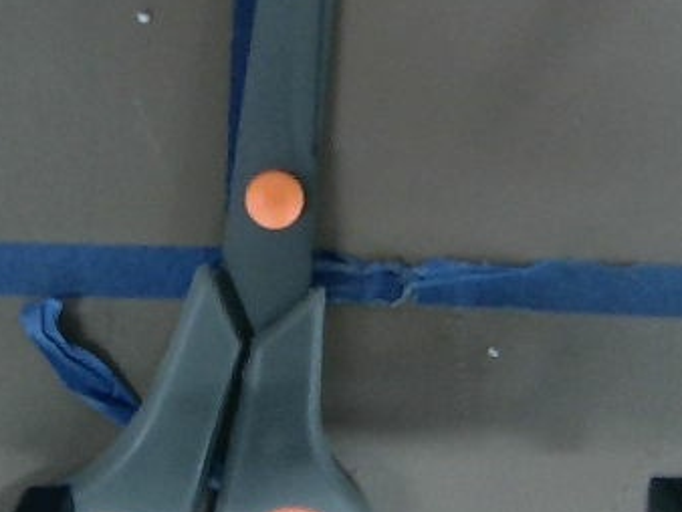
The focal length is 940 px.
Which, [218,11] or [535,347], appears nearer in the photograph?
[218,11]

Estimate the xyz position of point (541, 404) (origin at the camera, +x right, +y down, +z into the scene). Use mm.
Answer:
(37, 28, 182)

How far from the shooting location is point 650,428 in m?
0.186

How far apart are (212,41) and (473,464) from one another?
93mm

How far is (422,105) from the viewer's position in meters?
0.165

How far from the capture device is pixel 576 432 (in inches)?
7.27

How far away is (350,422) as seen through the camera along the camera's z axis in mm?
180

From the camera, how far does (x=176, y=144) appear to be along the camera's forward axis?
0.537 feet

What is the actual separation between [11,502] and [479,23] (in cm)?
12.4

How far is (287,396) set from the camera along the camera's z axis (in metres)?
0.169

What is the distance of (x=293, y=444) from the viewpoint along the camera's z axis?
171mm

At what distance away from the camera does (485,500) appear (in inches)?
7.39

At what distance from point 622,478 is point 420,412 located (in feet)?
0.137

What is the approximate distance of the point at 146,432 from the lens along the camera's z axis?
0.548 ft

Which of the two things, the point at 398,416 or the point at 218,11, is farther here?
the point at 398,416

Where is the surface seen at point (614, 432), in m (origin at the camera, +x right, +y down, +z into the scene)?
(0.052, 0.033, 0.185)

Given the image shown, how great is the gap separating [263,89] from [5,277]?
0.190 ft

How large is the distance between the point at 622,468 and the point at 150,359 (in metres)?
0.092

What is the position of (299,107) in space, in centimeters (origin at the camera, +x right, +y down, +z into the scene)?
(-0.7, -2.6, 16.1)
